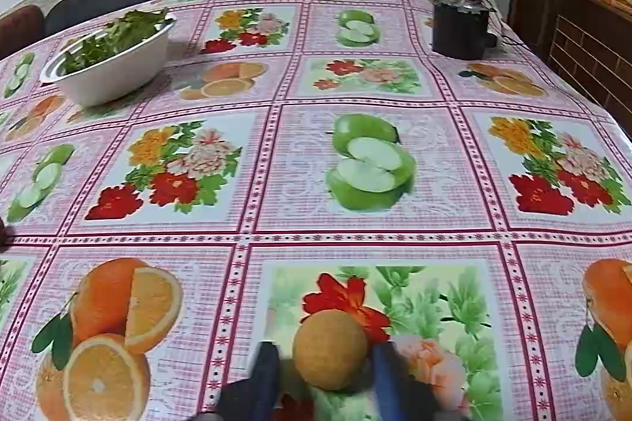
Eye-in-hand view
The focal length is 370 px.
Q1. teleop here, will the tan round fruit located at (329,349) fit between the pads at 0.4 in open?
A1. no

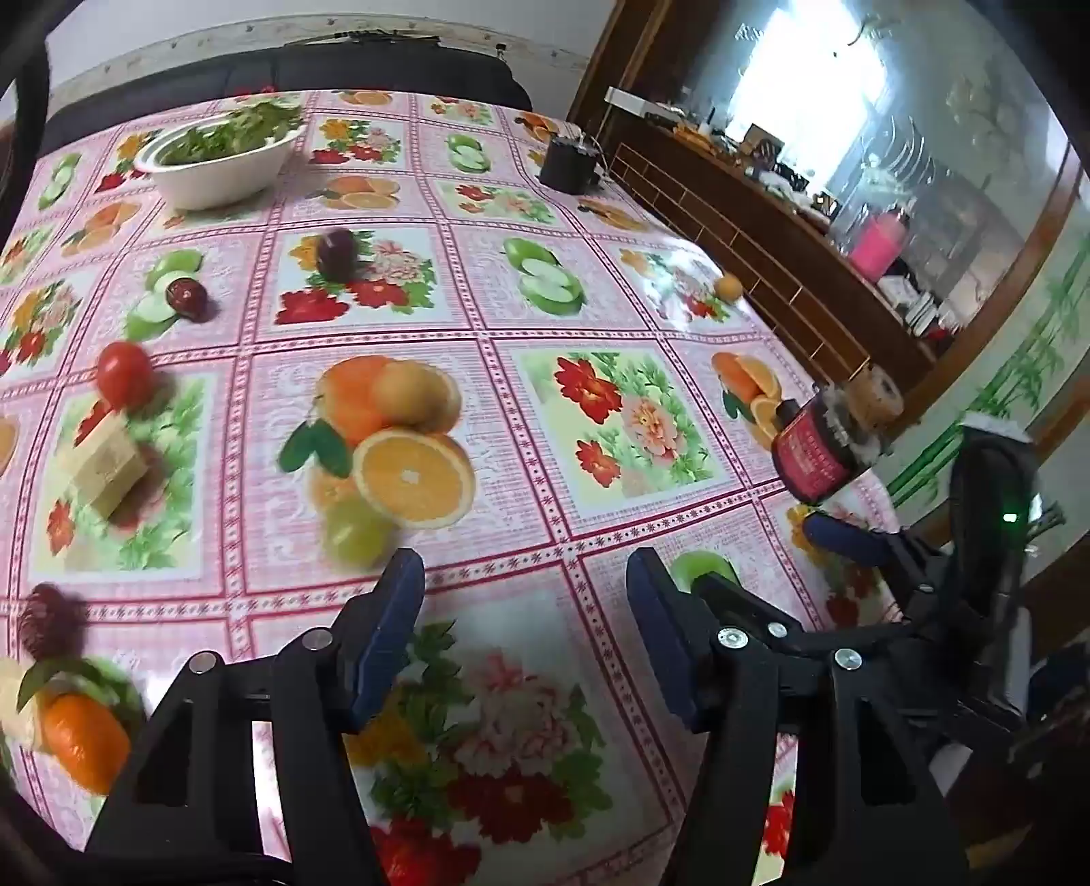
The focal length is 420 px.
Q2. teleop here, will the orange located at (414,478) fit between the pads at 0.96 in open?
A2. no

